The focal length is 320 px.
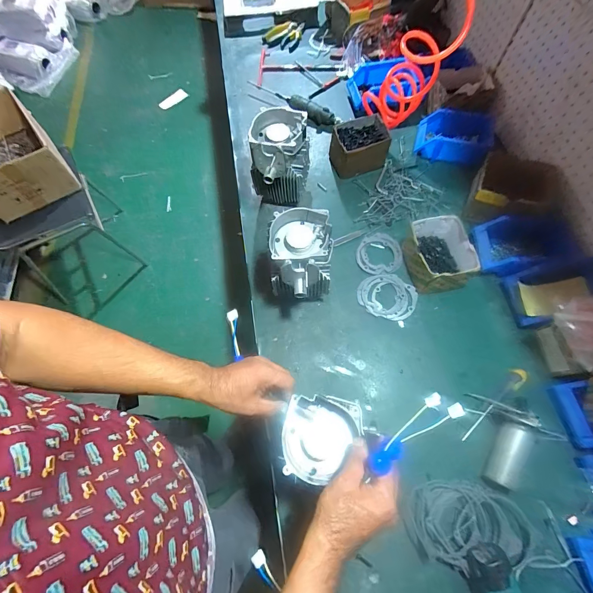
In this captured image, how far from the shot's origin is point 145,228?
1.722m

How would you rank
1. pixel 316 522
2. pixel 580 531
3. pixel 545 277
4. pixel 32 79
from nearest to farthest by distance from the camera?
pixel 316 522 < pixel 580 531 < pixel 545 277 < pixel 32 79

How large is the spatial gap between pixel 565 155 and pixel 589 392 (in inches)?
20.20

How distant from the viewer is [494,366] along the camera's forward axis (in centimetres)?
67.1

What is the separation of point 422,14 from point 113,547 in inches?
57.33

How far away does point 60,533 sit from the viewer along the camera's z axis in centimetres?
19.9

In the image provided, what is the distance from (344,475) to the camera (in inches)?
15.56

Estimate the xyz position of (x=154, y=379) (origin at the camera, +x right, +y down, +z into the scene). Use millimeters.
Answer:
(-181, 107, 409)

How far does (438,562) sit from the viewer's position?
54.7cm

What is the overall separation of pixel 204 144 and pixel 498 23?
1.589 meters

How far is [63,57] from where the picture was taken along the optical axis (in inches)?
80.72

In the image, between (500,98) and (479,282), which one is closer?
(479,282)

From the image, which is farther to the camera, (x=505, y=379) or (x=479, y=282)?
(x=479, y=282)

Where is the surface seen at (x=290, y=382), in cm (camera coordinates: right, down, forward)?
(-0.9, 12.8, 47.8)

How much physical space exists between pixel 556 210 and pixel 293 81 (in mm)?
882

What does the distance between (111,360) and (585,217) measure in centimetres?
92.7

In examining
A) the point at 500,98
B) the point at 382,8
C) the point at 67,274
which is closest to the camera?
the point at 500,98

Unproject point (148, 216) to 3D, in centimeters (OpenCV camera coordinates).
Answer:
(-80.5, -43.8, 174.6)

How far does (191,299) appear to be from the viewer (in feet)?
5.123

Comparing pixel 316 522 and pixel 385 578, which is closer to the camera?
pixel 316 522

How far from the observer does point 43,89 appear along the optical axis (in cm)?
203.3

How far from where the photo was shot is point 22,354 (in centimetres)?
32.2

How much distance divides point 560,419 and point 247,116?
44.25 inches
